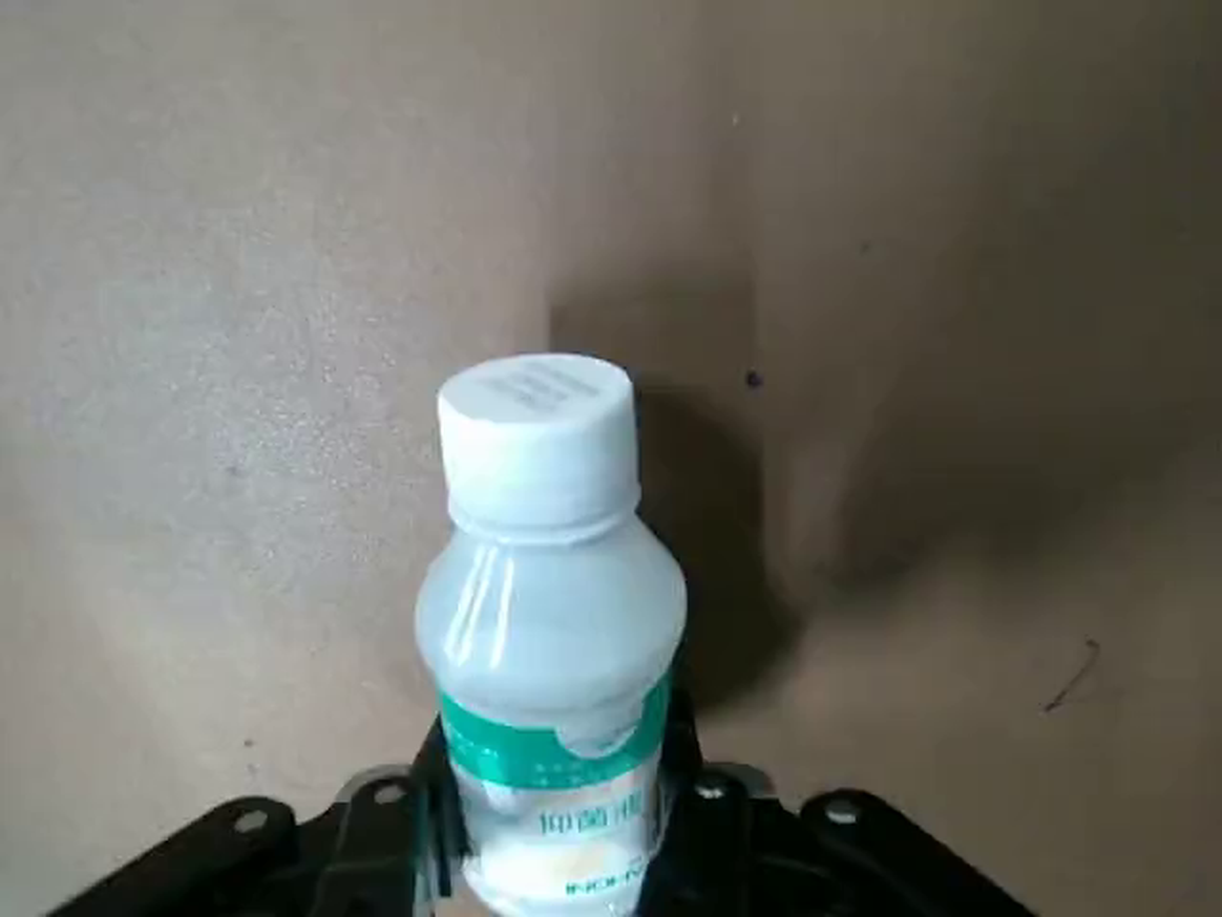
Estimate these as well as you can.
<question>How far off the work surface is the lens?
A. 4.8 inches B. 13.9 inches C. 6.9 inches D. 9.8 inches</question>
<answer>A</answer>
